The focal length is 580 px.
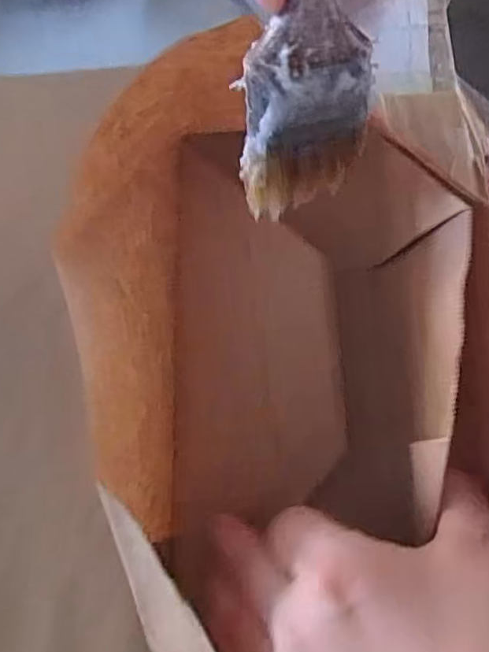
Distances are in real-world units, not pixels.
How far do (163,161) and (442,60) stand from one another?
20.7 centimetres

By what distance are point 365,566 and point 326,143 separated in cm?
14.7

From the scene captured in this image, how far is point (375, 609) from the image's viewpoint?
0.18 meters

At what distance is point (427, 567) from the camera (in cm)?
19.4

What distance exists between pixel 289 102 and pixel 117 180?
0.361 feet

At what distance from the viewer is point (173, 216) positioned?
311mm

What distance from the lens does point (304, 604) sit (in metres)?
0.20

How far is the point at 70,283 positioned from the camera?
0.773ft

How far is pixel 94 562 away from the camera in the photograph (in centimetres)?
29.5

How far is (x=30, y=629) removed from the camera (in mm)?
295

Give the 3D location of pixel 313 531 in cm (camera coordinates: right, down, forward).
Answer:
(2.7, 6.8, 21.3)

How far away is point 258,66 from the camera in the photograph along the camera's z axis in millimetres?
183

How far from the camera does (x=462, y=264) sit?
0.21 meters

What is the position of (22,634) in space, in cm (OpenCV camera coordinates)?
(-9.0, 12.8, 29.6)

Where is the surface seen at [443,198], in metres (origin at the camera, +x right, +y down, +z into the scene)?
(0.083, -0.054, 0.223)
